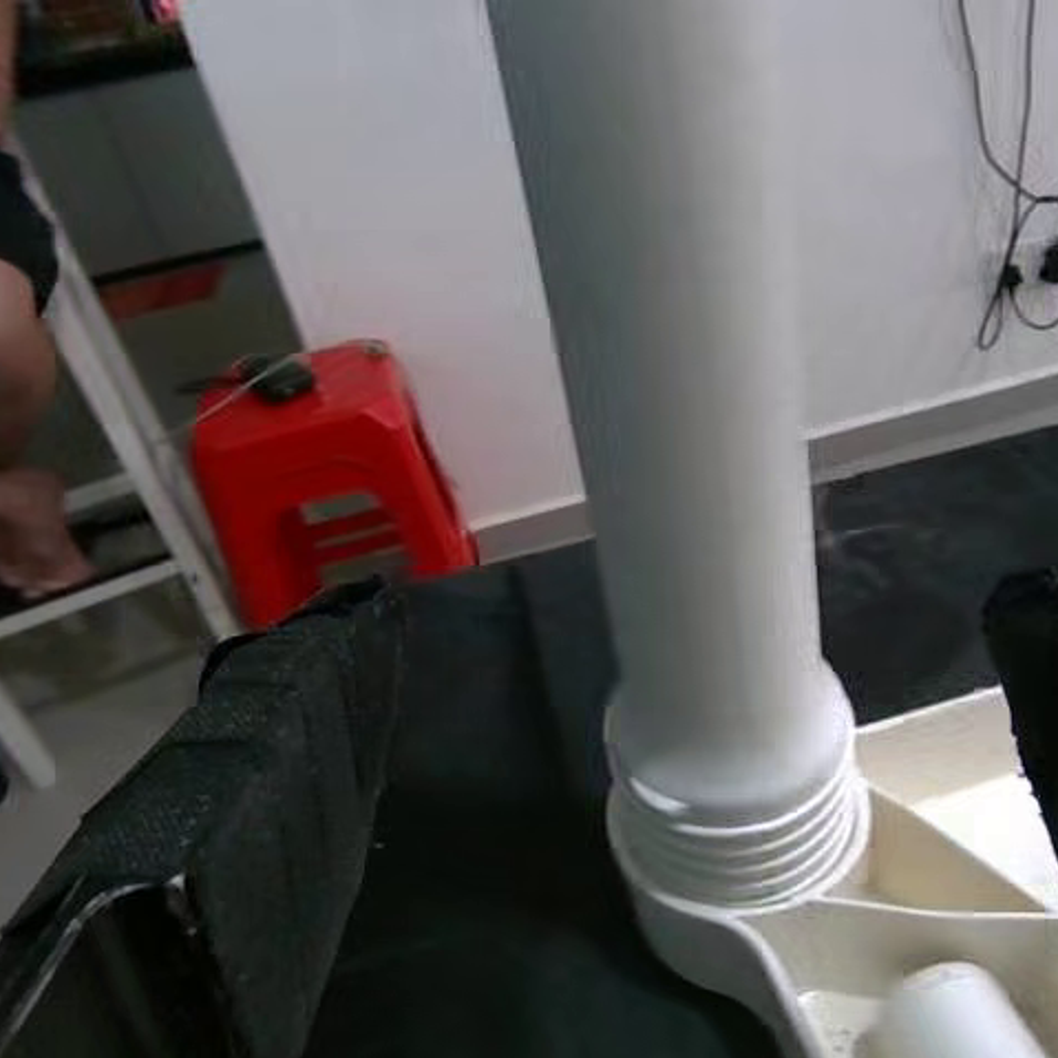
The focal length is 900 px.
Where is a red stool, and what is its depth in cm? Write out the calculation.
Pixel: (347, 440)
Edges: (214, 521), (427, 447)
Size in pixels = √((427 − 214)² + (521 − 447)²) = 225 px
Actual size ≈ 27.5 cm
Depth = focal length × actual size / size in pixels = 900 × 27.5 / 225 = 110.0 cm
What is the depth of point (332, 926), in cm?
7.7
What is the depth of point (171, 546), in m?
1.287
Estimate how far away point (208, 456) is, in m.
1.055
